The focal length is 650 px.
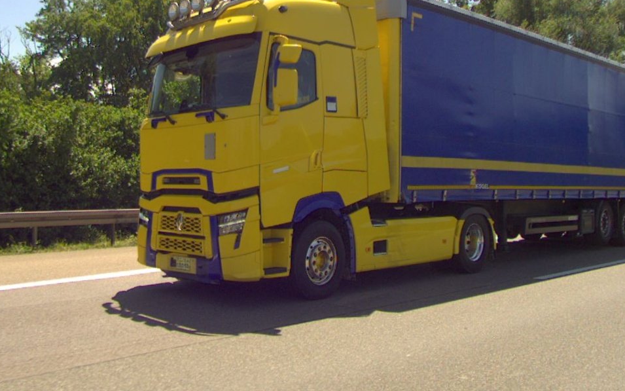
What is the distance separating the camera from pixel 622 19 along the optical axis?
68191 mm

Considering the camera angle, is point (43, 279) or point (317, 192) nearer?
point (317, 192)

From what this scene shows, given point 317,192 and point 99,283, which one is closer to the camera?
point 317,192

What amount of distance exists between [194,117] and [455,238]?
465 centimetres

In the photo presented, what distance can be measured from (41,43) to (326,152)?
69.1 meters

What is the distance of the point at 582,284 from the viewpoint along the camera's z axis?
10008 millimetres

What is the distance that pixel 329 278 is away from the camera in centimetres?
848

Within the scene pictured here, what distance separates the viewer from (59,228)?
1518cm

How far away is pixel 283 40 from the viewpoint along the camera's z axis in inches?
315

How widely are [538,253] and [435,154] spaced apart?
16.4 feet

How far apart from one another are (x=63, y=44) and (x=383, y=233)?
6322cm

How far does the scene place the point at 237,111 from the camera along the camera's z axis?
318 inches

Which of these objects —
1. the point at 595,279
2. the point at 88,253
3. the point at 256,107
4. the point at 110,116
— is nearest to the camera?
the point at 256,107

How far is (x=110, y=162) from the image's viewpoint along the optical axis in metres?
19.3

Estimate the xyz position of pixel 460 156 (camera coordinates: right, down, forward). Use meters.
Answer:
(2.28, -0.61, 10.73)

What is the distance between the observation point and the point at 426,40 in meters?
9.95

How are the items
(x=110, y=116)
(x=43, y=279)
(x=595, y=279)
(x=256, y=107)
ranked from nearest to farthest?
1. (x=256, y=107)
2. (x=43, y=279)
3. (x=595, y=279)
4. (x=110, y=116)

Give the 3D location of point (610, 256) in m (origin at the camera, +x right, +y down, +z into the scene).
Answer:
(5.72, 1.13, 13.86)

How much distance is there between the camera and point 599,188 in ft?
48.7

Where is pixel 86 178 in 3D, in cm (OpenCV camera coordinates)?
(-590, -42, 1638)

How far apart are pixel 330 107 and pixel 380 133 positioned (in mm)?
1111

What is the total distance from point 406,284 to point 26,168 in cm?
997
